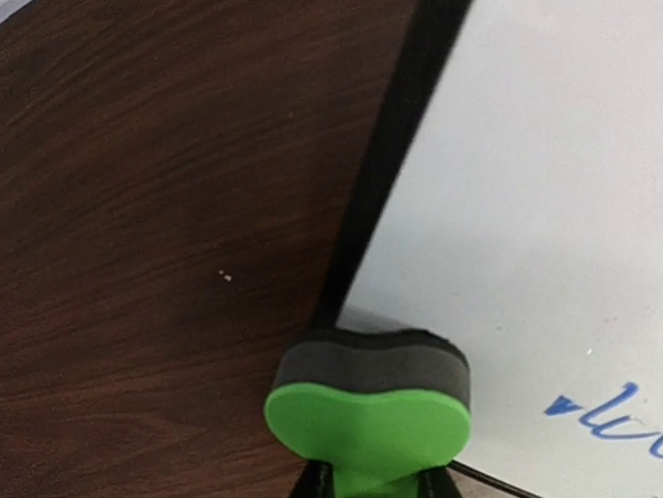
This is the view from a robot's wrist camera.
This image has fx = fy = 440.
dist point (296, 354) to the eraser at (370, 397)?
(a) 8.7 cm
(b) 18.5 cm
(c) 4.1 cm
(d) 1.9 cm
d
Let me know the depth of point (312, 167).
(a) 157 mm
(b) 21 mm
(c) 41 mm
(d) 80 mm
a
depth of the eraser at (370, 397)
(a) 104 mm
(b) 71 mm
b
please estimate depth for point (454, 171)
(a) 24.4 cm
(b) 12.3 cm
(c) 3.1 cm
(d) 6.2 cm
d
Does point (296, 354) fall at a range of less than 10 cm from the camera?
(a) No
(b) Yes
b
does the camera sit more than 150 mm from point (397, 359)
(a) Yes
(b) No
b
